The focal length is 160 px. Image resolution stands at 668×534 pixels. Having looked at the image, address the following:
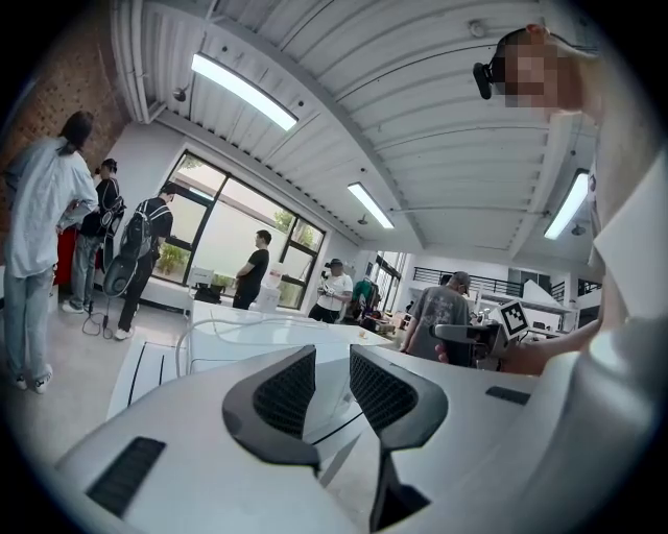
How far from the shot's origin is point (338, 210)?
3.505 metres

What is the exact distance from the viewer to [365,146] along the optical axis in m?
1.522

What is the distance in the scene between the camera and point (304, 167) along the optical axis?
234.0 cm

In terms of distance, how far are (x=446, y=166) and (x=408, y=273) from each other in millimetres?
5899

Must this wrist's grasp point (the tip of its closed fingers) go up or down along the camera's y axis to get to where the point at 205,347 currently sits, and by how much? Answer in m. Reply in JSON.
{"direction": "down", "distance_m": 0.078}

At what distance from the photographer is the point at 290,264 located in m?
3.774

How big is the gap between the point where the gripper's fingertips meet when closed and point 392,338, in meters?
5.499

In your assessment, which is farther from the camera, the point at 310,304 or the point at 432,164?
the point at 310,304

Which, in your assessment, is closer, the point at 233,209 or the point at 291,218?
the point at 233,209

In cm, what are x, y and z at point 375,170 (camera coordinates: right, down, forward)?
(51.5, -121.9, 174.2)

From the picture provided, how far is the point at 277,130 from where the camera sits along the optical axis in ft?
5.460

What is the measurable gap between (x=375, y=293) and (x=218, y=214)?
4882 mm

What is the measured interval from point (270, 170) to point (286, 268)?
2.183 meters

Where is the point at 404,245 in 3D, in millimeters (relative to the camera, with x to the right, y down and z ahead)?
(1863, -593, 3921)

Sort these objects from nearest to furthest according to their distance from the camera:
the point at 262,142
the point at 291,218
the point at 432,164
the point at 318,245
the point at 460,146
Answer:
the point at 460,146 → the point at 432,164 → the point at 262,142 → the point at 291,218 → the point at 318,245

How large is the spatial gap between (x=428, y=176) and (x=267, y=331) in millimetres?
2405

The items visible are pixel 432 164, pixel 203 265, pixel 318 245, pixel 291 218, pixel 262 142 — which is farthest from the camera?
pixel 318 245

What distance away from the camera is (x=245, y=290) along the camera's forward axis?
191.0 centimetres

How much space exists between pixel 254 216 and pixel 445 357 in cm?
349.6

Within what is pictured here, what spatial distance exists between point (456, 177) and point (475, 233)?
58.81 inches

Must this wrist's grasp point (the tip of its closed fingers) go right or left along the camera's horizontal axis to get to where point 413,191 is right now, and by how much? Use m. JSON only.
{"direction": "right", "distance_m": 1.211}

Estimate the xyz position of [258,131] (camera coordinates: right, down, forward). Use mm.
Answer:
(-1086, -1964, 1708)

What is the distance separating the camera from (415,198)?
2238mm

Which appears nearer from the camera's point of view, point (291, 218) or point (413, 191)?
point (413, 191)

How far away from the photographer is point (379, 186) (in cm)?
227.7

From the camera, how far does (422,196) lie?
213.9cm

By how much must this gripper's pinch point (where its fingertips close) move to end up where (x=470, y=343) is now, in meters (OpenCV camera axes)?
(0.235, 0.082, 0.102)
